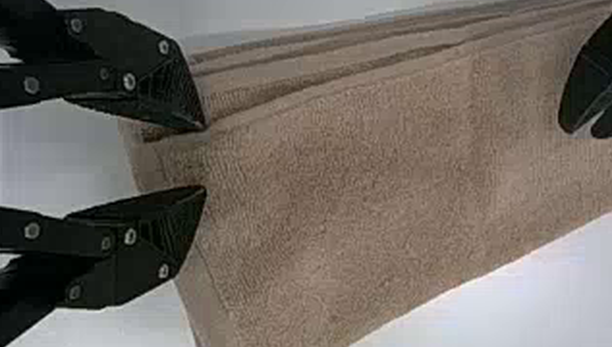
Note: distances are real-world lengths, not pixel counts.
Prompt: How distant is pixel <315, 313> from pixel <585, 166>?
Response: 23cm

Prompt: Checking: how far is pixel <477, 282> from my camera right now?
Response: 32cm

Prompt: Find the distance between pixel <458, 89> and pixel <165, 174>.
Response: 17cm

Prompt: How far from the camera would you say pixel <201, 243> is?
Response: 22cm

